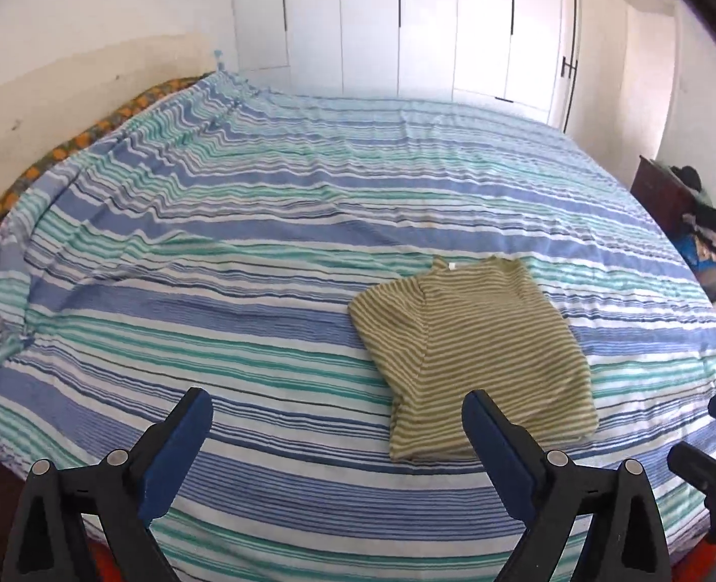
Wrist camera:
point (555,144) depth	1.004 m
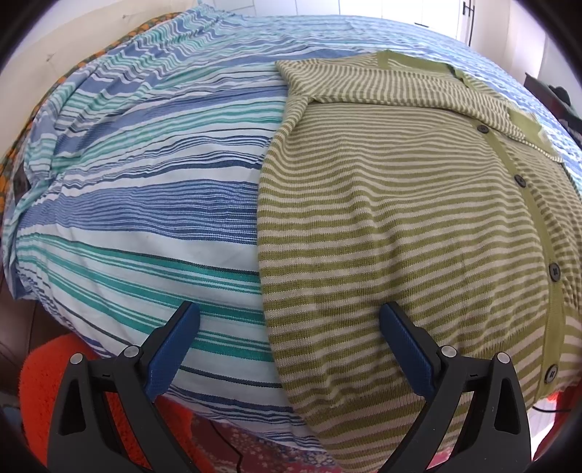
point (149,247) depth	0.123 m
